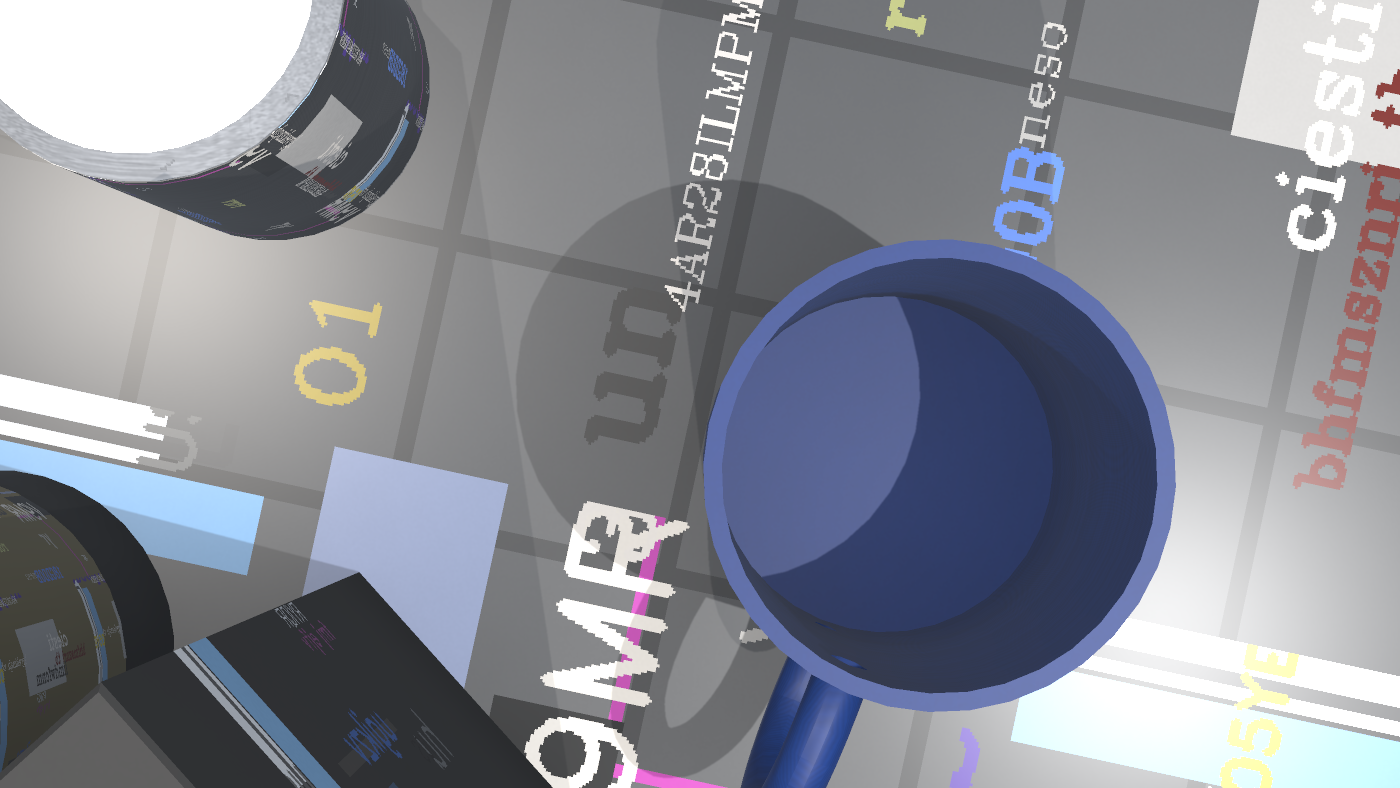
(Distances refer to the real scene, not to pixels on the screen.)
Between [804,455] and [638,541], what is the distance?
0.04 metres

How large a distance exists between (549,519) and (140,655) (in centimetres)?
8.8

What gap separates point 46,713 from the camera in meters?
0.39

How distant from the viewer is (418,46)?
45.9 centimetres

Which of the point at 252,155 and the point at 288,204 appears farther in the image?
the point at 288,204

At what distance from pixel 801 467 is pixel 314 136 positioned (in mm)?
138

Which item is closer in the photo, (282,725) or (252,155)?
(282,725)

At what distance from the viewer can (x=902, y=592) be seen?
0.47 metres

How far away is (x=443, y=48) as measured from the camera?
48.0 centimetres

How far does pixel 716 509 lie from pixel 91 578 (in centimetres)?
13.6

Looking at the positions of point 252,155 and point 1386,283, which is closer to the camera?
point 252,155

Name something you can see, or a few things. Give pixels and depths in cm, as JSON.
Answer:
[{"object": "mug", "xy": [932, 489], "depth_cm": 47.4}]

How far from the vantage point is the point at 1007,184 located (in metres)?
0.48

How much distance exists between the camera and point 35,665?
38.0 centimetres

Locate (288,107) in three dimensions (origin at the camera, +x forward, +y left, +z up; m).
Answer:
(0.360, 0.066, 0.046)

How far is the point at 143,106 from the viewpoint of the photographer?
14.06 inches

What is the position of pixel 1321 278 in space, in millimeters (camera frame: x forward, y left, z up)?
(479, -132, 24)

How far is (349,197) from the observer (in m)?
0.45
